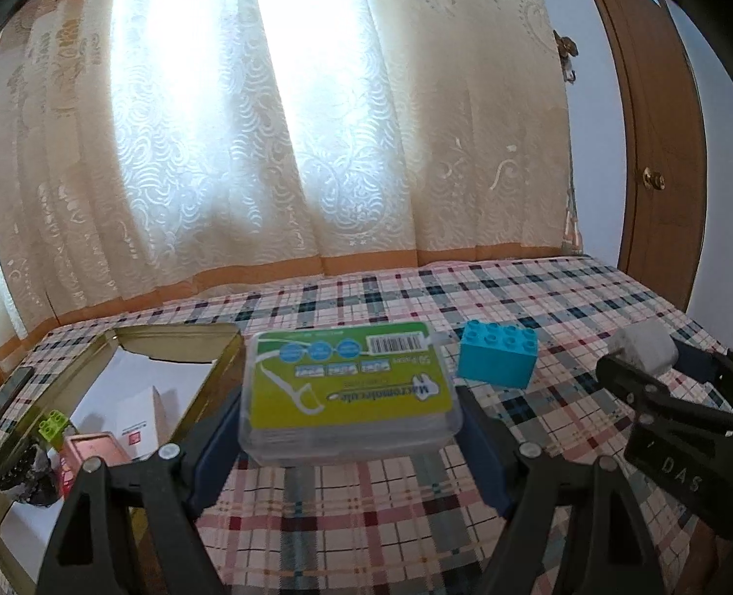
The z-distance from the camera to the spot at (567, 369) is 226 millimeters.
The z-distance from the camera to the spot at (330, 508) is 141 millimeters.
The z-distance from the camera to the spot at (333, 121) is 344 millimeters.
